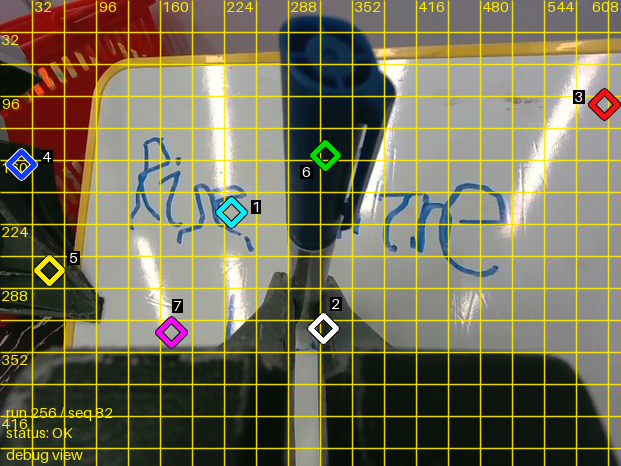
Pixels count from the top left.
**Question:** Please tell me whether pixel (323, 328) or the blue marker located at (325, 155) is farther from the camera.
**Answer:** pixel (323, 328)

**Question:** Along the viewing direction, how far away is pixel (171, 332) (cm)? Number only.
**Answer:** 21.3

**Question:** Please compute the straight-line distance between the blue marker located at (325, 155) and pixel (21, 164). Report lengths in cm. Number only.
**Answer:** 26.6

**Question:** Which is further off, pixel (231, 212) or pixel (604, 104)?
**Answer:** pixel (231, 212)

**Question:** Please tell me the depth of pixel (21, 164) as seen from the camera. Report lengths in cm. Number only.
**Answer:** 23.8

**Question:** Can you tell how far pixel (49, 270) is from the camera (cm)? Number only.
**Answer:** 22.1

